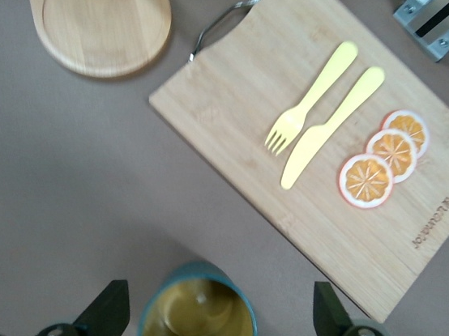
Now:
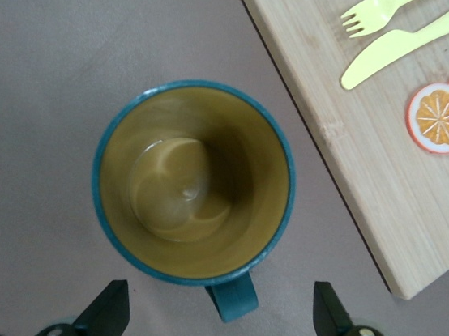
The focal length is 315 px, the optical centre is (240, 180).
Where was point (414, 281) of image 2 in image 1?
[382, 308]
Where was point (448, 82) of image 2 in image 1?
[364, 149]
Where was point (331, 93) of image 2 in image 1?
[276, 196]
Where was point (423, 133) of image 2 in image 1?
[356, 197]
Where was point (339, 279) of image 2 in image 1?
hidden
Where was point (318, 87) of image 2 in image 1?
[266, 196]
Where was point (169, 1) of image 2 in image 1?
[143, 172]
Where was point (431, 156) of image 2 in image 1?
[368, 210]
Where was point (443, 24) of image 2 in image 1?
[347, 106]
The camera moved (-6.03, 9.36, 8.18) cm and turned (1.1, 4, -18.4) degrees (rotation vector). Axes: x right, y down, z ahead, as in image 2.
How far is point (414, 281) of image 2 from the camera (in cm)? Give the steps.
Match in image 1: (382, 308)
Lens distortion: small
Corrected for the turn = (382, 308) rotated by (-1.1, -4, 18.4) degrees = (311, 346)
Disparity in x = 311 - 414 = -103 px
Pixels from centre = 311 - 240 = 71 px
Depth = (focal length * move right - pixels from centre * move ahead) / disparity = (315 * (-6.03) - 71 * 8.18) / (-103) = (-1899.45 - 580.78) / (-103) = -2480.23 / (-103) = 24.1 cm
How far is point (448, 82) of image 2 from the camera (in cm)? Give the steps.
Match in image 1: (364, 149)
Lens distortion: small
Corrected for the turn = (364, 149) rotated by (-1.1, -4, 18.4) degrees = (342, 192)
Disparity in y = 192 - 82 = 110 px
Pixels from centre = 192 - 180 = 12 px
Depth = (focal length * move down - pixels from centre * move ahead) / disparity = (315 * 9.36 - 12 * 8.18) / 110 = (2948.4 - 98.16) / 110 = 2850.24 / 110 = 25.9 cm
